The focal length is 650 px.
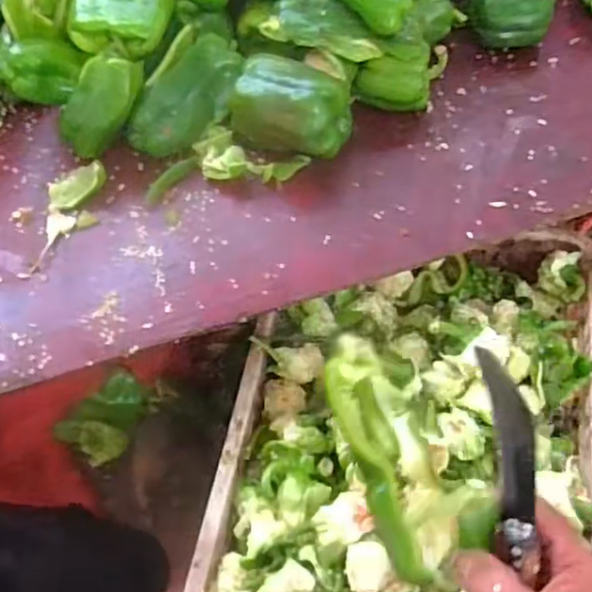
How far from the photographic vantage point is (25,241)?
67.3 cm

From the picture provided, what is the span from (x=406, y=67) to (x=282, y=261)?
25.1 cm

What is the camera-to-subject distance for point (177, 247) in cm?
65.5

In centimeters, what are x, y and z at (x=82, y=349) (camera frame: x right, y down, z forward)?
(-19.7, 4.9, 60.2)

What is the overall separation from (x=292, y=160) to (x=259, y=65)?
100 millimetres

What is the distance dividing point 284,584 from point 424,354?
0.844 ft

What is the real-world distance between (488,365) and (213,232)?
0.345 meters

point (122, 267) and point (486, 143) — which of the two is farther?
point (486, 143)

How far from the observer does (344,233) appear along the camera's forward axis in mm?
660

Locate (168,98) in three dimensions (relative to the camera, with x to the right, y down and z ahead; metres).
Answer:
(-0.132, -0.204, 0.685)

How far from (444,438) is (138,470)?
0.447 m

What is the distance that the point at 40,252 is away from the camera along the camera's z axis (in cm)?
66.7

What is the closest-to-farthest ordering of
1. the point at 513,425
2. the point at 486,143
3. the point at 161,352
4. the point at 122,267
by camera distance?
the point at 513,425 < the point at 122,267 < the point at 486,143 < the point at 161,352

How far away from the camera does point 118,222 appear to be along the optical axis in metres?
0.678

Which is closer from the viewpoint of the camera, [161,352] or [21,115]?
[21,115]

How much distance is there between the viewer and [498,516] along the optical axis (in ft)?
1.290

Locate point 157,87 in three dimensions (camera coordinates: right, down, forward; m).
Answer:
(-0.142, -0.214, 0.682)

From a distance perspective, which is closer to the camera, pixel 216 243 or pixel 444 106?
pixel 216 243

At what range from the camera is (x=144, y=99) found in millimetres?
682

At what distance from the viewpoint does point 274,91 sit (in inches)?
25.33

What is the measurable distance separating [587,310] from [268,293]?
34.2 cm

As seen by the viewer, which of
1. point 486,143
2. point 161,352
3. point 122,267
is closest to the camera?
point 122,267

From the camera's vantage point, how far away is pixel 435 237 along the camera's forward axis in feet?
2.153
